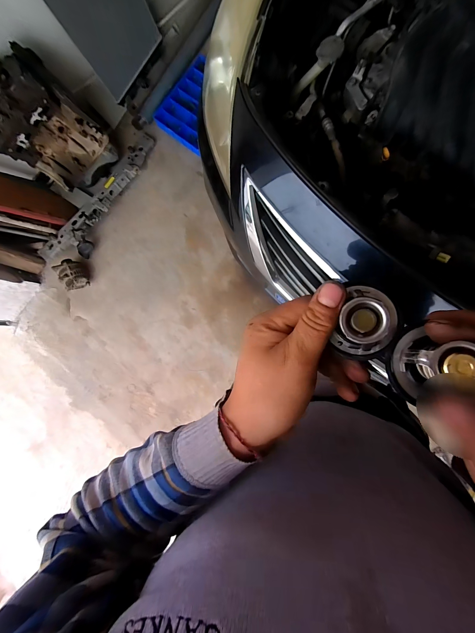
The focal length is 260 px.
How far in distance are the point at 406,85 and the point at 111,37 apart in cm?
144.6

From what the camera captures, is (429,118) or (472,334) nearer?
(472,334)

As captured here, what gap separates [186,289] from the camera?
1433 millimetres

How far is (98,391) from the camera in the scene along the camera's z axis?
4.765 feet

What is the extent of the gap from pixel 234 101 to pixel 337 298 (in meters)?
0.673

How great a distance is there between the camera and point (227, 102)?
65.0 centimetres

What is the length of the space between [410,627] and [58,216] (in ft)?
5.951

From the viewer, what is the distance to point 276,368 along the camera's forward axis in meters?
0.183

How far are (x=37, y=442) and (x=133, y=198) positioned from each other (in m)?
1.540

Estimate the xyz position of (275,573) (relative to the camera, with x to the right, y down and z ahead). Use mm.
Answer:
(22, 149, 153)

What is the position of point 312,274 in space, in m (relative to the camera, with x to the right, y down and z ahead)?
(0.191, -0.107, 0.671)

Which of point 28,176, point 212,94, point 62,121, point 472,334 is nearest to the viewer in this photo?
point 472,334

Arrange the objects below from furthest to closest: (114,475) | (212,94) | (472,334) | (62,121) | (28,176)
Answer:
1. (28,176)
2. (62,121)
3. (212,94)
4. (114,475)
5. (472,334)

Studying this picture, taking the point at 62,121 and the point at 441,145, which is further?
the point at 62,121

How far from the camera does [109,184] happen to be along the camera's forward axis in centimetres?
144.6

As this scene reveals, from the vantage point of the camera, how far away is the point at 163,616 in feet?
0.486

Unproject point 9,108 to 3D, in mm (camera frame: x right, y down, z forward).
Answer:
(-929, -848, 1077)

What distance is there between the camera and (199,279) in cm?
142.3

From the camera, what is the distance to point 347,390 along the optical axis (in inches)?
8.32

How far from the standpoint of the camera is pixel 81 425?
1449 mm

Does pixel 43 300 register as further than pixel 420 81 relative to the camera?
Yes

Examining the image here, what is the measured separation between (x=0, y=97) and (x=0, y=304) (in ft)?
3.147

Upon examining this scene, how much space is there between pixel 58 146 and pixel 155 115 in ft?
1.790
